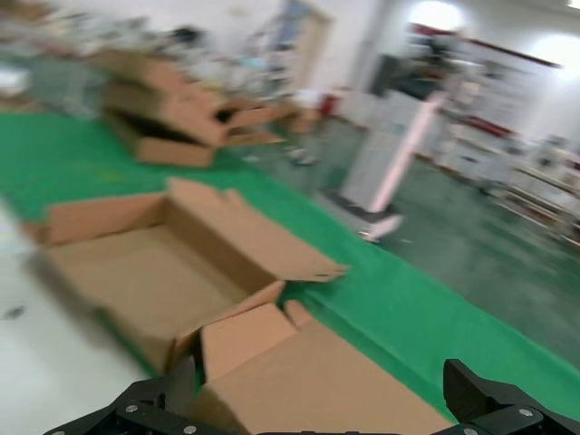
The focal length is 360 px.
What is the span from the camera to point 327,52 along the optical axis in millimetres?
6219

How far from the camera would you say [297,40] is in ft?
19.261

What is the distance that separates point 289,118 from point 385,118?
11.766ft

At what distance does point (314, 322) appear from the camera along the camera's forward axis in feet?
1.627

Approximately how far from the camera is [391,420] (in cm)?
39.3

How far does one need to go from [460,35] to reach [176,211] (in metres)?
2.611

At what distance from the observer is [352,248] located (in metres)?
0.754

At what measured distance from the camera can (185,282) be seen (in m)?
0.474

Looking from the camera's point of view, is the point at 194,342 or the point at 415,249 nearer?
the point at 194,342

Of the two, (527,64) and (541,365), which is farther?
(527,64)

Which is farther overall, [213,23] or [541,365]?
[213,23]

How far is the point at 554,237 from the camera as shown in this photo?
5452mm

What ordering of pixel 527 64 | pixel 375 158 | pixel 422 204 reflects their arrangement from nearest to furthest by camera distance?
pixel 375 158 < pixel 422 204 < pixel 527 64

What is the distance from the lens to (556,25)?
531.6 cm

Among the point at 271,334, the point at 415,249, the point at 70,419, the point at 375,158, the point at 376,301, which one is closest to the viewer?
the point at 70,419

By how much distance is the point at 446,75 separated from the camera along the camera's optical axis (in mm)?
2422

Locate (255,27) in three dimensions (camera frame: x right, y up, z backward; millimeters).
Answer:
(-581, 3029, -5562)

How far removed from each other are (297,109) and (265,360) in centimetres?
576.0

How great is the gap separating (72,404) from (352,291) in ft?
1.399

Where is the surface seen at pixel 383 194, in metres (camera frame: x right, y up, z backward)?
(0.685, 0.189, -2.651)

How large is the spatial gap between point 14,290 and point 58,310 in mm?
53

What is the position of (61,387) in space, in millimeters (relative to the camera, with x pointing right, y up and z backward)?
(-200, -145, -303)

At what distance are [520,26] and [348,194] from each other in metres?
5.060
